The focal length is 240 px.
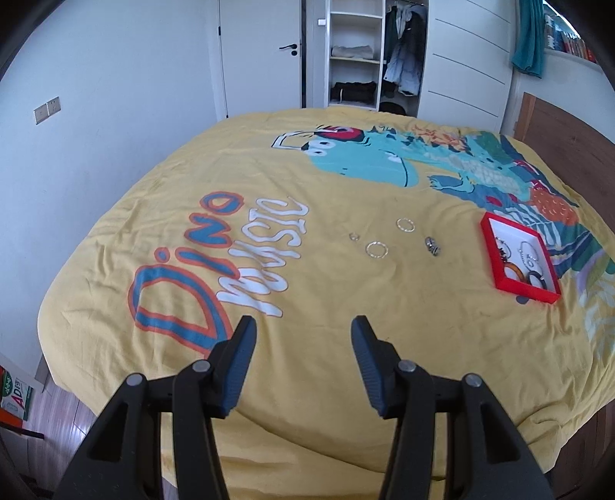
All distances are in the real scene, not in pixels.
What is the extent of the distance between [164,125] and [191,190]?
145.4cm

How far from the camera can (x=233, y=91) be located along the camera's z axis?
1808 mm

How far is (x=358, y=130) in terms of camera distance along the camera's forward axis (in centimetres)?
81.9

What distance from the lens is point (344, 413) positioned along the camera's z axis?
221 mm

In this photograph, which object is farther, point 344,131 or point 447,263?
point 344,131

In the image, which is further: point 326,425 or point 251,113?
point 251,113

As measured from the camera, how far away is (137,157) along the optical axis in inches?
48.26

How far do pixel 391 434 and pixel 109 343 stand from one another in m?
0.413

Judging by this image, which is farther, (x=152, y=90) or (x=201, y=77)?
(x=201, y=77)

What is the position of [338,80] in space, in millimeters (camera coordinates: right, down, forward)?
(280, -1480, 1526)

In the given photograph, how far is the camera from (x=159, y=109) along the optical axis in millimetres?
1267

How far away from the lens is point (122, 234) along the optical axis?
432 millimetres

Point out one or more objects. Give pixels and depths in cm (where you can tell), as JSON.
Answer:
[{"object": "small ring", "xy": [353, 236]}, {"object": "yellow bedspread", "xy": [308, 384], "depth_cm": 24.6}, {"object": "open wardrobe", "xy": [369, 53]}, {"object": "wooden headboard", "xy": [568, 130]}, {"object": "white door", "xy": [265, 53]}]

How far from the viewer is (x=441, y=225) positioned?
1.487ft

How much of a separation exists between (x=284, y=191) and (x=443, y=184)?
17.87 inches

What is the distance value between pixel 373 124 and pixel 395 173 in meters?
0.474

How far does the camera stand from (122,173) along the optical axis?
1.126 meters

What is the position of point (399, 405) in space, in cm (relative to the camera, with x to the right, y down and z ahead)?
(3.1, 4.8, 6.3)
